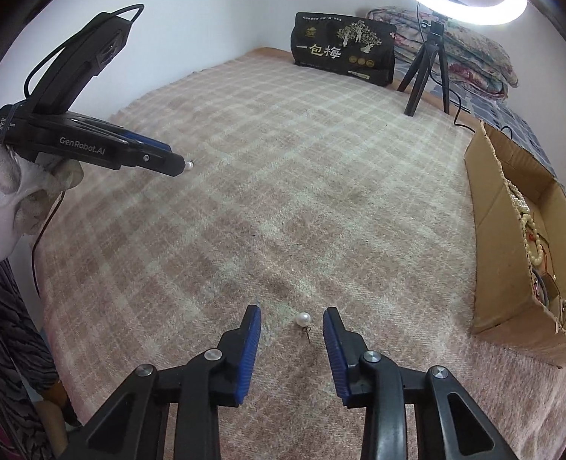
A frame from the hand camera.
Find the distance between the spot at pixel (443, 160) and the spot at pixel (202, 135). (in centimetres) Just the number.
29.6
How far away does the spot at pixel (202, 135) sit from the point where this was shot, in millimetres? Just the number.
254
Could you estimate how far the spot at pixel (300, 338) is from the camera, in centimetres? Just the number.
12.2
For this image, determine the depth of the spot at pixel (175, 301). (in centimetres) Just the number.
13.8
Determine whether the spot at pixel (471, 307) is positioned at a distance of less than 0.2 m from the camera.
Yes.
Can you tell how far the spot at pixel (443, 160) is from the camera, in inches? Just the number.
8.9
